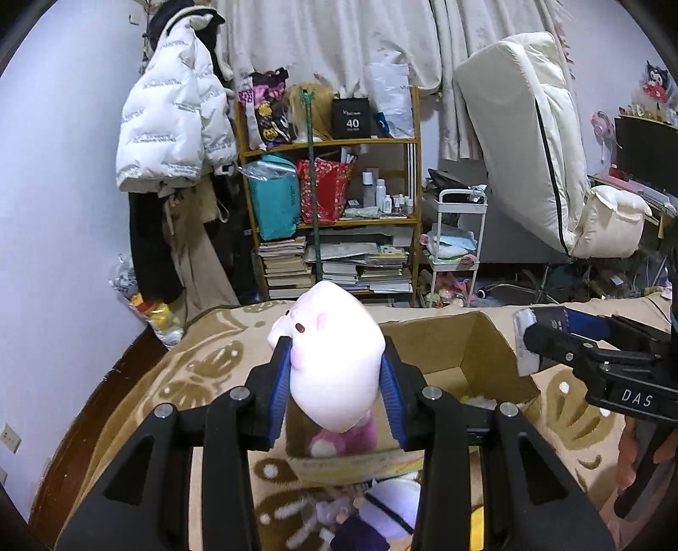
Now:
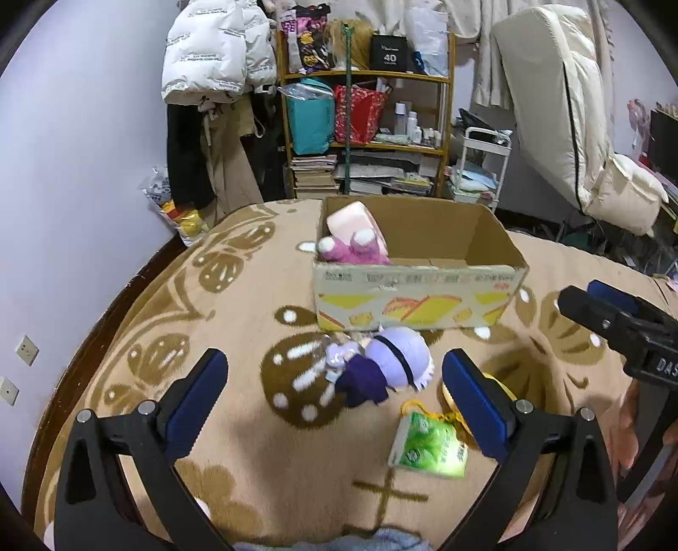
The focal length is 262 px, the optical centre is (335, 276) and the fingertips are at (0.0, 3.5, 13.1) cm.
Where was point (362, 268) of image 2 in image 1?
[345, 458]
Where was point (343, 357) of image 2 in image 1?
[335, 517]
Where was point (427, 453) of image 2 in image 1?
out of view
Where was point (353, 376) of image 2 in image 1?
[350, 541]
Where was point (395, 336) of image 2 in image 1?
[391, 499]
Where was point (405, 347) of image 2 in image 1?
[403, 510]
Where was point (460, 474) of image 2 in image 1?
out of view
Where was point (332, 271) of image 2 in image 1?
[310, 462]
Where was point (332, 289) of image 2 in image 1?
[312, 471]
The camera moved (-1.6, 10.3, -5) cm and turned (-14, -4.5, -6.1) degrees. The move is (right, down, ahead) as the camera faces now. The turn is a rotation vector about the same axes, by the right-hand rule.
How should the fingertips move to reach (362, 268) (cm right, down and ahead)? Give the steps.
Match in image 1: (345, 458)
Lens distortion: too large to triangulate
Depth ≈ 24.3 cm
Right of the camera = (x - centre x) × depth / focal length = (362 - 335) × 24.3 / 262 = 2.5 cm
Down from the camera = (y - centre y) × depth / focal length = (268 - 276) × 24.3 / 262 = -0.7 cm
Offset = (right, down, depth) - fingertips = (2.5, -0.7, 24.3) - (0.0, 3.5, 13.1) = (2.5, -4.2, 11.2) cm
Between the fingers? no
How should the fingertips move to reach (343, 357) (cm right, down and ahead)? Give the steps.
Match in image 1: (335, 517)
Lens distortion: too large to triangulate
Depth ≈ 28.3 cm
Right of the camera ≈ 0.9 cm
Down from the camera ≈ 9.0 cm
Offset = (right, down, depth) - fingertips = (0.9, 9.0, 28.3) - (0.0, 3.5, 13.1) = (0.9, 5.5, 15.2) cm
Between the fingers? no
